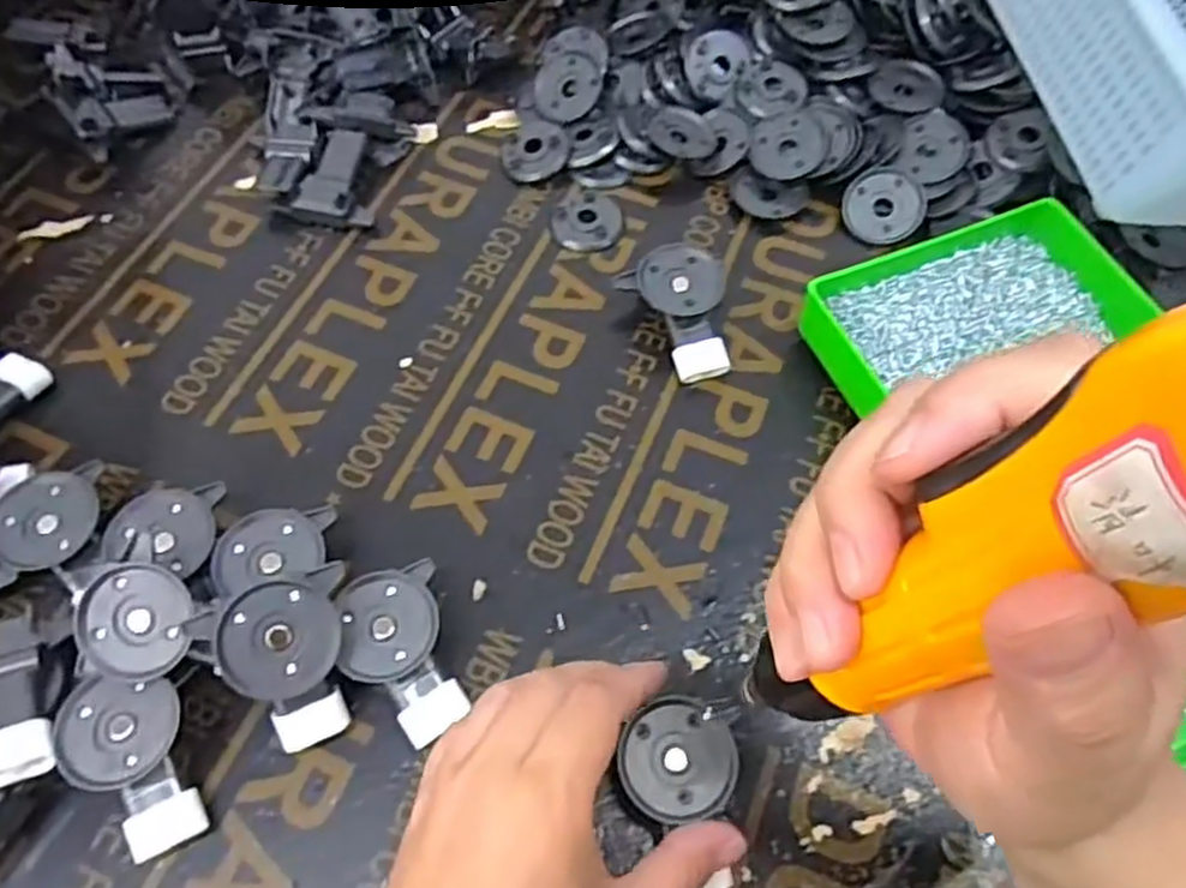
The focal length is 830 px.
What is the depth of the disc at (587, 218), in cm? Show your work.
Endpoints: (550, 223), (624, 223)
True span ~ 4.2 cm
Apparent span = 624 - 550 = 74 px
Distance from the camera = focal length * true span / apparent span = 830 * 4.2 / 74 = 47.1 cm
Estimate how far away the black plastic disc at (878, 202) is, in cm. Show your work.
Endpoints: (841, 206), (927, 206)
True span ~ 4.9 cm
Apparent span = 927 - 841 = 86 px
Distance from the camera = focal length * true span / apparent span = 830 * 4.9 / 86 = 47.3 cm
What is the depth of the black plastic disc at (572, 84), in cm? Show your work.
Endpoints: (566, 52), (566, 124)
True span ~ 4.3 cm
Apparent span = 124 - 52 = 72 px
Distance from the camera = focal length * true span / apparent span = 830 * 4.3 / 72 = 49.6 cm
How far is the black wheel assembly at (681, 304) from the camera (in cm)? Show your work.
Endpoints: (649, 251), (730, 370)
True span ~ 7.3 cm
Apparent span = sqrt((730 - 649)**2 + (370 - 251)**2) = 144 px
Distance from the camera = focal length * true span / apparent span = 830 * 7.3 / 144 = 42.1 cm
